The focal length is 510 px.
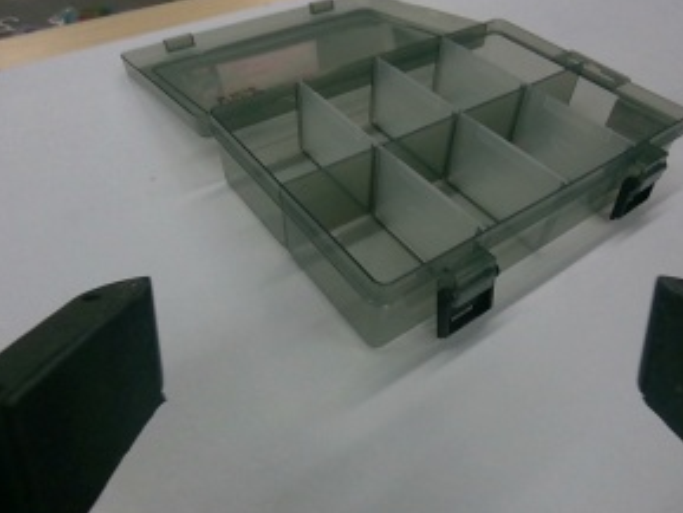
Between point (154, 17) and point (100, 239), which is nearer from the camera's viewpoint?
point (100, 239)

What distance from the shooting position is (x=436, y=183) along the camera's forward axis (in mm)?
261

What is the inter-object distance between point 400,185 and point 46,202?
0.174 m

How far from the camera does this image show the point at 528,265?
227 millimetres

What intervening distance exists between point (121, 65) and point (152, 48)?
0.024 meters

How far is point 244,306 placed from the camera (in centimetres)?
21.4

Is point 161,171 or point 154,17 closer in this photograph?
point 161,171

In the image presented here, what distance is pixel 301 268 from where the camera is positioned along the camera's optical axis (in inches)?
8.97

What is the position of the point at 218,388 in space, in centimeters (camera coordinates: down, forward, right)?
(4.8, 18.8, -4.4)

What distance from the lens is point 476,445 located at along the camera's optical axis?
0.172m

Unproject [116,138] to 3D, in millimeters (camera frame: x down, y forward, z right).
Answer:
(-67, 293, -126)

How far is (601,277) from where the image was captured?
8.81 inches

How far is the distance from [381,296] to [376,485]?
6.1 cm

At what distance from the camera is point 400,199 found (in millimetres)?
224

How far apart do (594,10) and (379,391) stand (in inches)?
15.87

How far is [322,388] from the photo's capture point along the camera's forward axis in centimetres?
18.7

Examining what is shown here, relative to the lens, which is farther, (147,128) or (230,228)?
(147,128)
